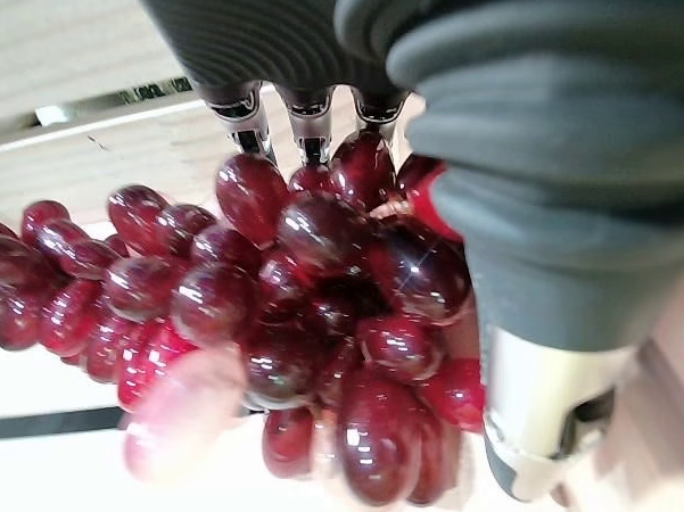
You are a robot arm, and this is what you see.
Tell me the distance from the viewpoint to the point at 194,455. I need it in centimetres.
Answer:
9.0 centimetres.
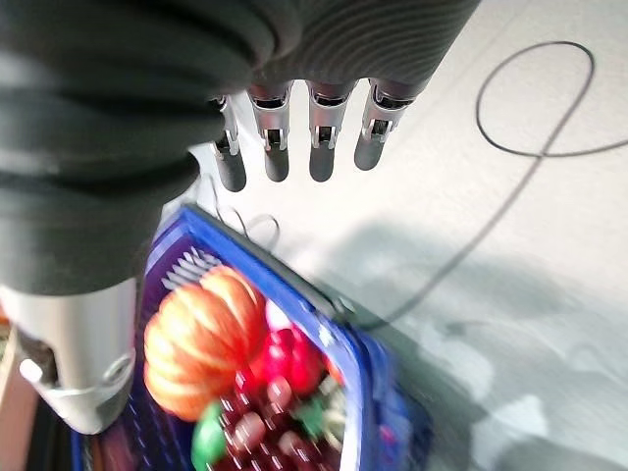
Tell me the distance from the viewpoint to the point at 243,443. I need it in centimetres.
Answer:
35.3 centimetres.
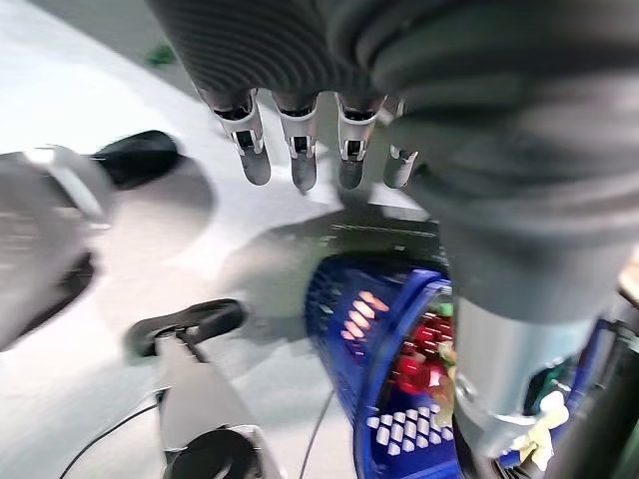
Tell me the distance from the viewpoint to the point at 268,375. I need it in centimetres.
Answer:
69.4 centimetres.
